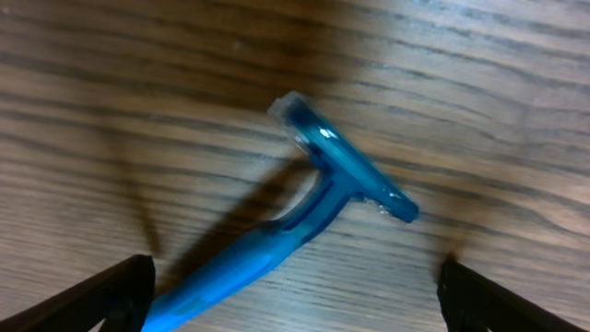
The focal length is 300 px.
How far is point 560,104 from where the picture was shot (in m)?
0.067

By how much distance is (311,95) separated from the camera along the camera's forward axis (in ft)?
0.233

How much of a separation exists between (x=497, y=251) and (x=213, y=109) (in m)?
0.092

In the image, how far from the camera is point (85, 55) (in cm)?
7.1

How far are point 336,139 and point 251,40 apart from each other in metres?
0.030

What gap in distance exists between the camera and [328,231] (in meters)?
0.091

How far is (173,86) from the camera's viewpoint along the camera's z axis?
0.239 feet

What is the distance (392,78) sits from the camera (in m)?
0.067

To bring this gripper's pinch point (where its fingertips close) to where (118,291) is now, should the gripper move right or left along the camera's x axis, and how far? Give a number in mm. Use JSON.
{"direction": "left", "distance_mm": 45}

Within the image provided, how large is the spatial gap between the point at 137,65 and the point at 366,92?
0.055 metres

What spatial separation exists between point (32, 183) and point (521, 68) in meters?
0.137

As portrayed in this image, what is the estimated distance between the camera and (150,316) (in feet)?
0.324

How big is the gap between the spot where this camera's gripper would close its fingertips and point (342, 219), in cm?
2.4

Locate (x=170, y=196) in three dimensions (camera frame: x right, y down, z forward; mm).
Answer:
(-38, 9, 90)

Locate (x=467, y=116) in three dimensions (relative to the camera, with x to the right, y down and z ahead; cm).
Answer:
(4.0, -1.2, 7.0)

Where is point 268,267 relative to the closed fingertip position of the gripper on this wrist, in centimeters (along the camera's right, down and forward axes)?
(-0.6, -0.7, -1.7)

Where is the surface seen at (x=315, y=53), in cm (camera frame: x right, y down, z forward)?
(0.4, -2.5, 6.6)

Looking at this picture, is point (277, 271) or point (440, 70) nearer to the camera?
point (440, 70)

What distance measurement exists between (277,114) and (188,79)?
2.3 centimetres

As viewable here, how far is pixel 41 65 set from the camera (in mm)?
73

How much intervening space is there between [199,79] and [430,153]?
60mm

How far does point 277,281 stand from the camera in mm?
105

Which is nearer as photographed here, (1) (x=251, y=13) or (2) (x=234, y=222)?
(1) (x=251, y=13)

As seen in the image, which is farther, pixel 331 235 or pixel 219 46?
pixel 331 235

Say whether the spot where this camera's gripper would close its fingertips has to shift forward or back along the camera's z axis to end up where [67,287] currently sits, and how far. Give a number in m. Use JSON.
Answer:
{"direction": "forward", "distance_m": 0.023}
